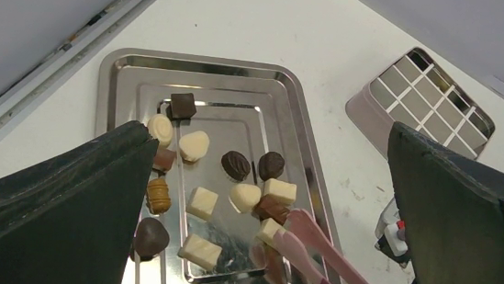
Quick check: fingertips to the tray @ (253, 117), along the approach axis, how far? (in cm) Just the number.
20.5
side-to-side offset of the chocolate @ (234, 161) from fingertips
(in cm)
4.7 to the left
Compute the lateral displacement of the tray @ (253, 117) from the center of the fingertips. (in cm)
3.0 to the left
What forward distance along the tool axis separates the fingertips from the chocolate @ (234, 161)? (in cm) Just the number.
13.3
